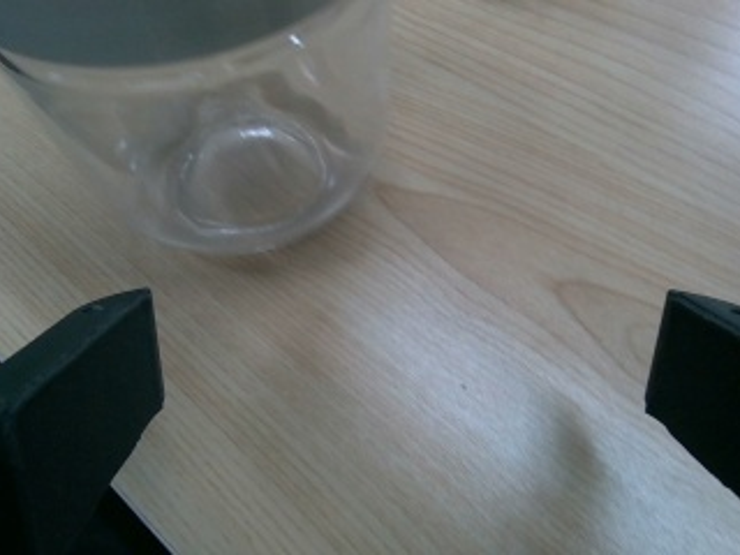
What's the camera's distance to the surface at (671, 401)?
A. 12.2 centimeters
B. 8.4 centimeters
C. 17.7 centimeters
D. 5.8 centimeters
B.

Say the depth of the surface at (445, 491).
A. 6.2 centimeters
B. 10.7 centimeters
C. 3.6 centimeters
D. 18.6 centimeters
B.

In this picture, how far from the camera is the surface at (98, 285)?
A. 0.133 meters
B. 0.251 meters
A.

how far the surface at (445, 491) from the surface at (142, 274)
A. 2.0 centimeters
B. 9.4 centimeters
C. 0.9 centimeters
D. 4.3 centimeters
B.

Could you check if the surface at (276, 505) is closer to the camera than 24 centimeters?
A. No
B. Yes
B.

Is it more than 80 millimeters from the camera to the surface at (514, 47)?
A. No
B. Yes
B.

